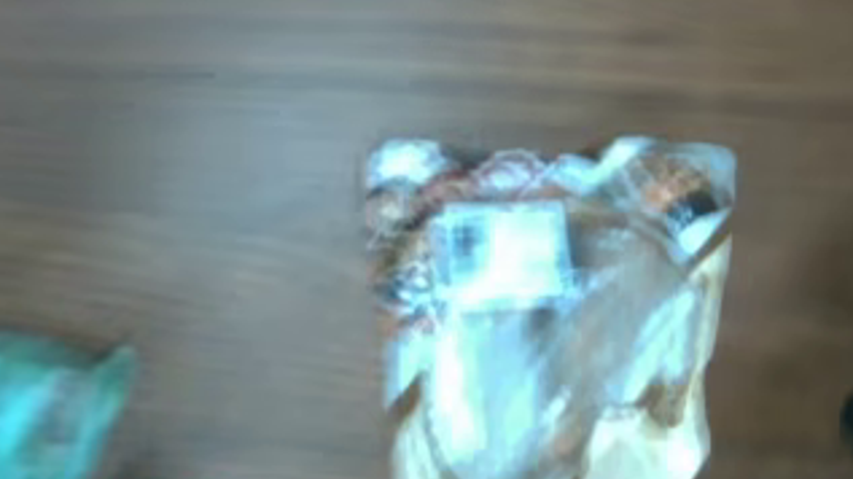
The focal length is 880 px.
Determine the physical width of the white barcode label.
A: 8.2 cm
B: 2.4 cm
C: 5.5 cm
D: 3.7 cm
C: 5.5 cm
